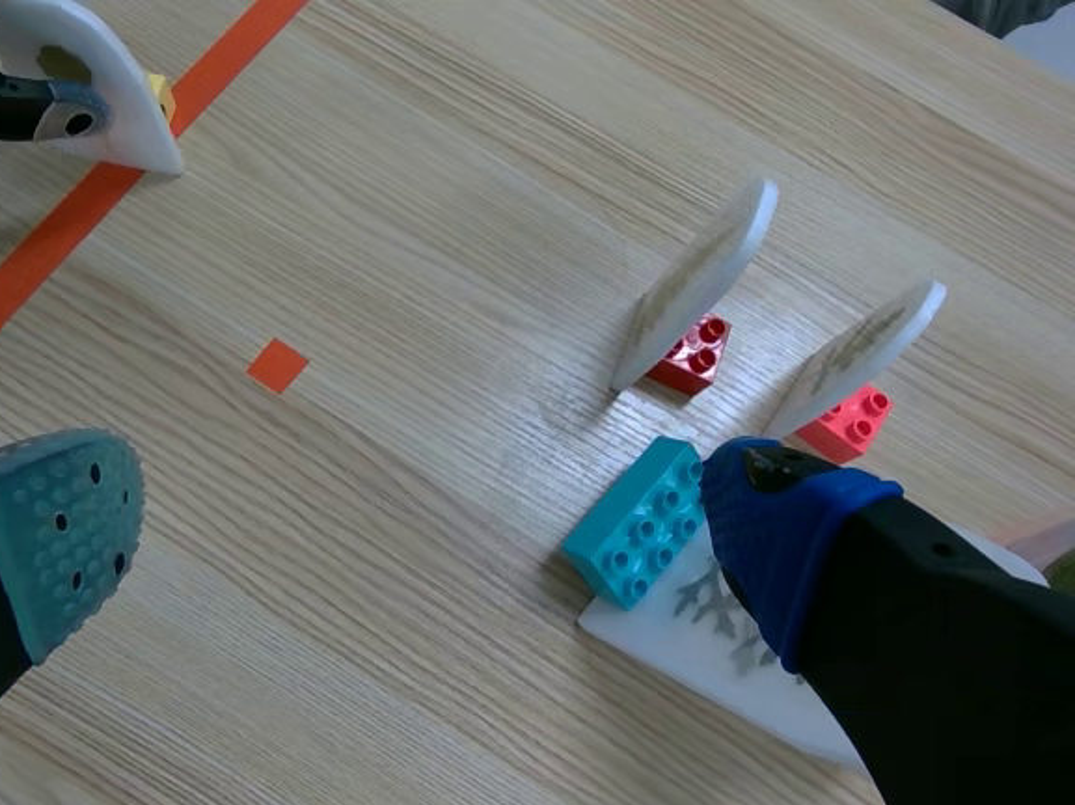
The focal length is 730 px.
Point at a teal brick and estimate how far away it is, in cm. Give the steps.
Location: (634, 532)
Endpoints: (589, 584), (700, 458)
Size in pixels = sqrt((700 - 589)^2 + (584 - 458)^2) = 168 px
Actual size: about 6.8 cm
Depth = focal length * actual size / size in pixels = 730 * 6.8 / 168 = 29.5 cm
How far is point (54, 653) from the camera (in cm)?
27.8
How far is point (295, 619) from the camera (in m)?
0.293
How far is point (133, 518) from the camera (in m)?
0.111
